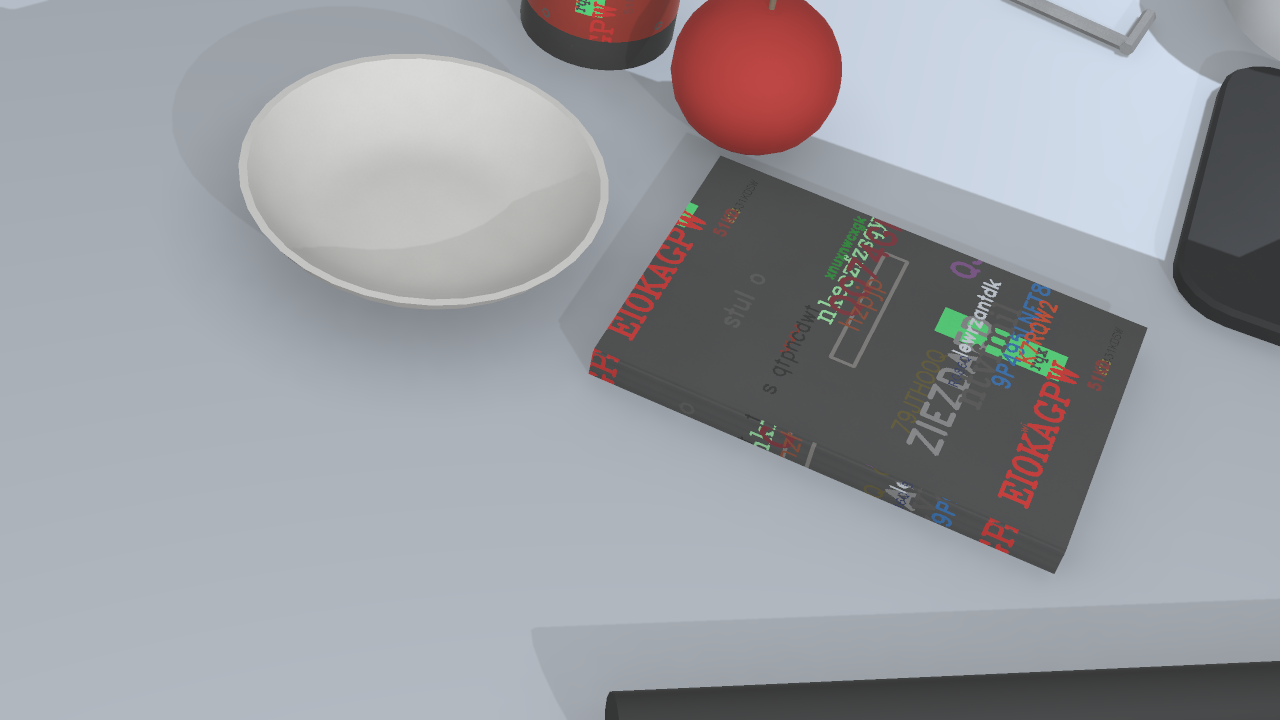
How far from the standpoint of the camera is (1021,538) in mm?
680

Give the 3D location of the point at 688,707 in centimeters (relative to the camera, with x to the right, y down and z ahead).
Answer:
(1.5, 10.4, 59.7)

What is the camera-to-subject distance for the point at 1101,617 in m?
0.675

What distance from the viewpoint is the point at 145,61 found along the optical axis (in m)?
0.794

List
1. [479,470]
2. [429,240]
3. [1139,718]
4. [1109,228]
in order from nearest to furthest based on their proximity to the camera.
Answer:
[1139,718], [479,470], [429,240], [1109,228]

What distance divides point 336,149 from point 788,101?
0.175 m

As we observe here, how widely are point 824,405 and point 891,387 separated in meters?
0.028

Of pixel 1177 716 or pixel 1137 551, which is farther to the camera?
pixel 1137 551

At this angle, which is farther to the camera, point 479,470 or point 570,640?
point 479,470

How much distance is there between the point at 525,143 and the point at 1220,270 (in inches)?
11.02

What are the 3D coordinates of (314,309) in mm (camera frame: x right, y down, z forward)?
(-118, -18, 718)

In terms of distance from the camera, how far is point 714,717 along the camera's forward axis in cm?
59.6

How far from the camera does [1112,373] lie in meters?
0.737

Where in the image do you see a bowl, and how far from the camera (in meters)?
(423, 180), 0.765 meters

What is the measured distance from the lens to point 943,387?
720 millimetres

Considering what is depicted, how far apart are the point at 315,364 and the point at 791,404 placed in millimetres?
169

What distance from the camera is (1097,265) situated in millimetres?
795

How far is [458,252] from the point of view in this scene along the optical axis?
74.2 cm
